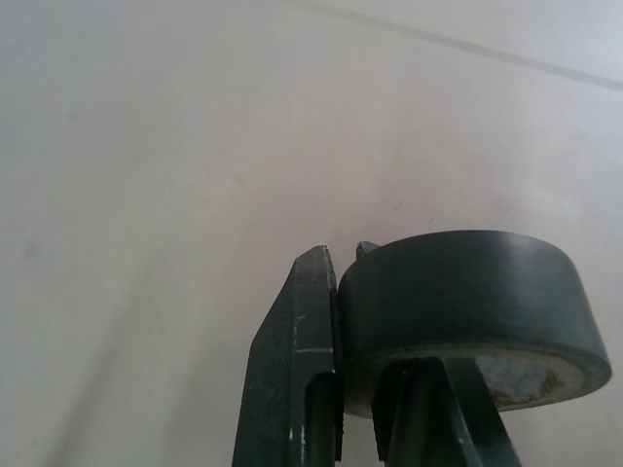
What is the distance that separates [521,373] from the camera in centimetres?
6.7

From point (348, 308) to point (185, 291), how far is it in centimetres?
6.8

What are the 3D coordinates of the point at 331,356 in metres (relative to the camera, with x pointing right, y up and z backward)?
(0.003, -0.019, -0.060)

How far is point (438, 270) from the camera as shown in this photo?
0.205 ft

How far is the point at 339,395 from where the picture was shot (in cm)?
6.1

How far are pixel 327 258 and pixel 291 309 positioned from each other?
0.056 ft

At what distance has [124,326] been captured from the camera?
0.370 feet

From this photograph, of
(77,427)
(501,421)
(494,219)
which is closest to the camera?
(501,421)

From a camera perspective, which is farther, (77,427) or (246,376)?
(77,427)

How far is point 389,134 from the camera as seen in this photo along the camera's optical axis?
162 millimetres

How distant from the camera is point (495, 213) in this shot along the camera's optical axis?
14.2 centimetres

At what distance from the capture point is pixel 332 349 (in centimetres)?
6.1

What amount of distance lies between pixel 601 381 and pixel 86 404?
0.391 ft

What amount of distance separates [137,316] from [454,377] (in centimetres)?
9.3

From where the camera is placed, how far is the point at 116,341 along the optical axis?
110 millimetres

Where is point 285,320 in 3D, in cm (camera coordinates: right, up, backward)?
(-0.5, -1.5, -6.7)

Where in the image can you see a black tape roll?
(473, 309)

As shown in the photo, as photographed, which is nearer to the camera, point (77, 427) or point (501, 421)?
point (501, 421)
